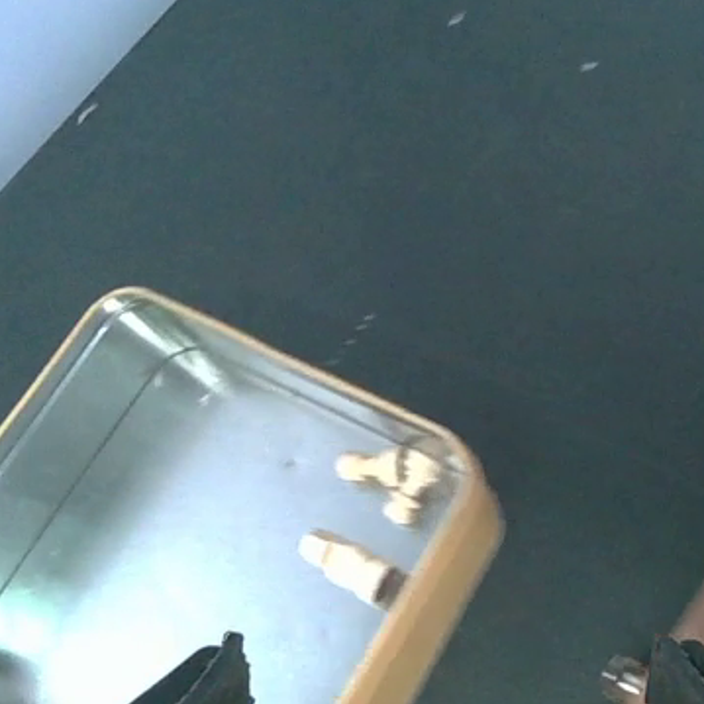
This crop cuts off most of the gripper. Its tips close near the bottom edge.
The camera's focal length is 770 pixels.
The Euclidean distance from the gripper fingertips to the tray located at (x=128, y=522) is 0.27 m.
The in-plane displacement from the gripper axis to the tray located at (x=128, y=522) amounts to 0.13 m to the left and 0.11 m down.
